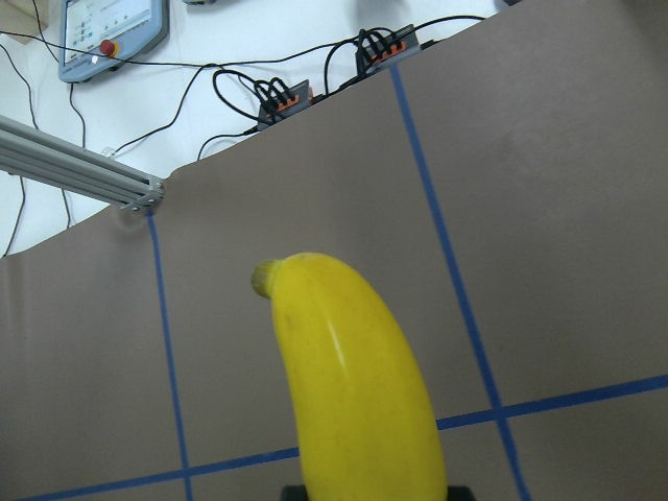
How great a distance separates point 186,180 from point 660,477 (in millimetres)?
632

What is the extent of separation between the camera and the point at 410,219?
1.731ft

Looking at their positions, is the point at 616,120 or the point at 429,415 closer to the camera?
the point at 429,415

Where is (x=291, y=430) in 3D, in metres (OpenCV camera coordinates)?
(-0.048, 0.206, 0.546)

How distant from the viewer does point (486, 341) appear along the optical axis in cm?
47.0

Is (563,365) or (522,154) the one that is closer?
(563,365)

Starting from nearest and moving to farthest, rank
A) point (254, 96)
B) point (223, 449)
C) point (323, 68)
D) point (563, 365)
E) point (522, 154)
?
1. point (563, 365)
2. point (522, 154)
3. point (223, 449)
4. point (323, 68)
5. point (254, 96)

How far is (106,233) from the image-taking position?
29.40 inches

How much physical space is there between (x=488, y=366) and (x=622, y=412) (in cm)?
11.4

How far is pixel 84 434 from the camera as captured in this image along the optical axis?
69.3cm

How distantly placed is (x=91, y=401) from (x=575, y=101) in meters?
0.730

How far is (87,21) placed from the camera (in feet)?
3.296

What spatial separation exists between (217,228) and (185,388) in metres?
0.214

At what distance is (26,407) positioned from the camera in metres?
0.761

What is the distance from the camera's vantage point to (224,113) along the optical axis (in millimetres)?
821

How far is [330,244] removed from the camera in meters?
0.567

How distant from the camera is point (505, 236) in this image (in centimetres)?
47.9

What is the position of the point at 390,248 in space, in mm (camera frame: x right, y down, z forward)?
(62, 0, 531)

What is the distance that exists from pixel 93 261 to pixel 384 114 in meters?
0.504

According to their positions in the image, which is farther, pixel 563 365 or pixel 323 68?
pixel 323 68

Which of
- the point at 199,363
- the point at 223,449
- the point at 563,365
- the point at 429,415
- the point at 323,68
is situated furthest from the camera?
the point at 323,68

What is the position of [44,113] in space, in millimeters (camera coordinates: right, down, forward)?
(-648, -303, 1073)

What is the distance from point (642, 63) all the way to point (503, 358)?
0.308 meters
